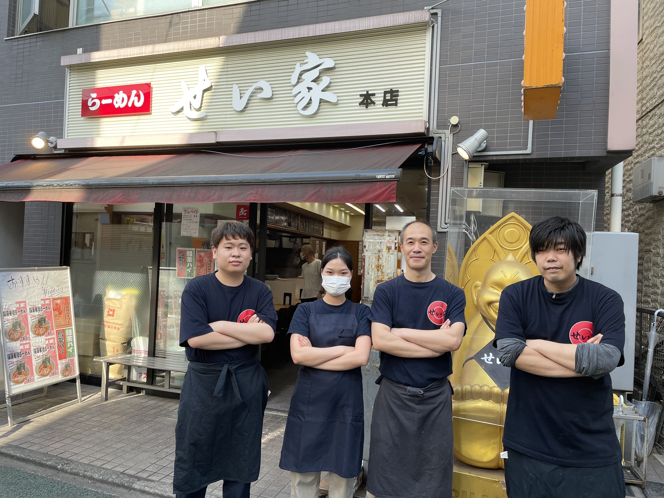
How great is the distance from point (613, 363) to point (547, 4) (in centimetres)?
331

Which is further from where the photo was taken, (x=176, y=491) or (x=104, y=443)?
(x=104, y=443)

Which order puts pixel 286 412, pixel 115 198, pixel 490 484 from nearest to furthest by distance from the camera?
pixel 490 484
pixel 115 198
pixel 286 412

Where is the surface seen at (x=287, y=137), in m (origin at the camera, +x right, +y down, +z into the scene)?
(-0.53, -1.34, 5.22)

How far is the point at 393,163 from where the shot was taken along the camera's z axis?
419 centimetres

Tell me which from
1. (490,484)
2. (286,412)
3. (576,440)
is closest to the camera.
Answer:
(576,440)

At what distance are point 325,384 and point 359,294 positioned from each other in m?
5.73

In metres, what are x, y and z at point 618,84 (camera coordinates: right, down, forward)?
(2.82, -1.62, 4.30)

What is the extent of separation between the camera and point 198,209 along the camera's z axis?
592 cm

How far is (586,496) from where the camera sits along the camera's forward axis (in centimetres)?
208

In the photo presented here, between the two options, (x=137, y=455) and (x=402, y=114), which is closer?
(x=137, y=455)

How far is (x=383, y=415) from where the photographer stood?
261 centimetres

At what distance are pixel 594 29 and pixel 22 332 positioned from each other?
6.88 meters

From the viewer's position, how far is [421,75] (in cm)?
489

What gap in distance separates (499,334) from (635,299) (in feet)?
10.8

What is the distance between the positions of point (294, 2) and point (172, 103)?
2.06 metres

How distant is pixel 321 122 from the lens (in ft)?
17.1

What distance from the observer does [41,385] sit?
4992 mm

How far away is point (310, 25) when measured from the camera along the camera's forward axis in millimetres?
5152

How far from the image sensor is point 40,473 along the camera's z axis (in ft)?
12.3

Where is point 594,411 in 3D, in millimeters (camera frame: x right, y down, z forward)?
(1245, 771, 2074)

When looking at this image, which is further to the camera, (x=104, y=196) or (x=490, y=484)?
(x=104, y=196)

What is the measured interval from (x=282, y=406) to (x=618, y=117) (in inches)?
193
